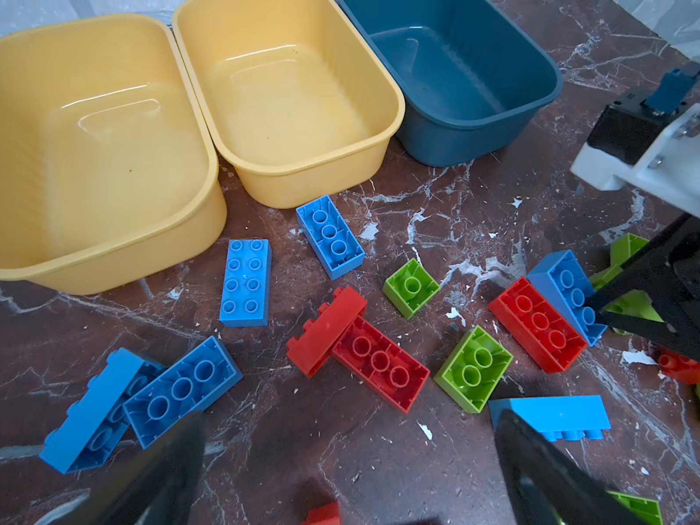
Prompt: Would nudging the camera rightward bring the red lego near (541, 330) closer to the middle of the view?
Response: Yes.

Prompt: If this photo is mirrored horizontally, which side of the blue brick near (81, 443) will the blue lego near (337, 248) be on, right or left?
Response: Left.

Prompt: Suppose both were swapped for identical balls at the same spots. Which ball would appear larger, the blue lego near (337, 248) or the blue brick near (81, 443)?
Response: The blue brick.

Prompt: Would the red lego near (541, 330) be on the right or left hand side of a person facing the camera head-on?
Response: Left.

Prompt: If two balls were rolled at equal speed straight from the camera, one to the blue lego near (337, 248) and one to the blue brick near (81, 443), which object would be hit first, the blue brick near (81, 443) or the blue lego near (337, 248)?
Response: The blue brick.

Prompt: If I stand where the camera is, which way do I move my hand to go from the blue lego near (337, 248) to the blue brick near (81, 443), right or left?
Response: Left.

